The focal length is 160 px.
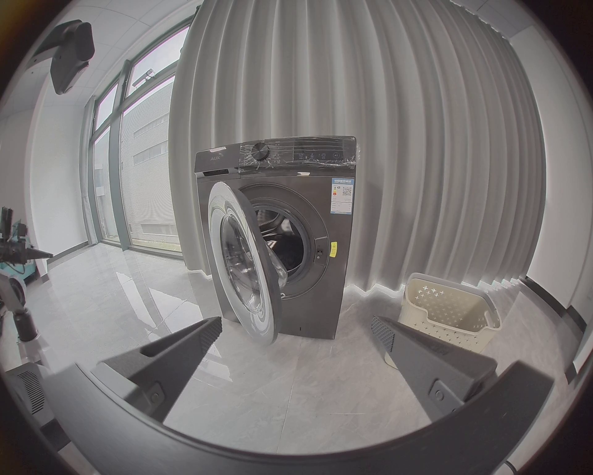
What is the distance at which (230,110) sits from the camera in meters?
0.808

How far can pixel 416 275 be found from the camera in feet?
1.911

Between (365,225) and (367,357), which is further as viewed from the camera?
(365,225)

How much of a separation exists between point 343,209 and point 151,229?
227.7 centimetres

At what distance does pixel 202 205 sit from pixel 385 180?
2.970 feet

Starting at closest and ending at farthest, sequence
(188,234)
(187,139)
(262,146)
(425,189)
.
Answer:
(262,146), (425,189), (187,139), (188,234)

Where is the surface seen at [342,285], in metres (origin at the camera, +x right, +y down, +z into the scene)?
(0.171, 0.179, 0.567)

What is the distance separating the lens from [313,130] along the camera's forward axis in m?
0.796

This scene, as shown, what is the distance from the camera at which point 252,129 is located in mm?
847

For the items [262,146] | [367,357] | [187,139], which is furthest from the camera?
[187,139]

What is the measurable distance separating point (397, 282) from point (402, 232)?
1.142ft

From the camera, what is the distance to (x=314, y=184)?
1.555 ft

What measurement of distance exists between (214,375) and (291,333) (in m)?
0.391

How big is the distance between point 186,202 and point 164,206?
67.8 cm

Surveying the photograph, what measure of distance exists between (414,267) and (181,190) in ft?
5.776

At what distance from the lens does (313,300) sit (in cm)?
61.1

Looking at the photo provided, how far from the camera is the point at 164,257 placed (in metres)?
1.511

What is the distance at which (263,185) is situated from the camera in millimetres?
509

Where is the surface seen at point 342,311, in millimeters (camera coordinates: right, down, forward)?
(266, 435, 869)

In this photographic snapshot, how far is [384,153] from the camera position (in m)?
0.743

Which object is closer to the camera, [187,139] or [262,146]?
[262,146]

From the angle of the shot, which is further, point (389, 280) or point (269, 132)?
point (389, 280)

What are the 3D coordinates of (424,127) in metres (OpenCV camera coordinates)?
(0.702, -0.602, 0.625)
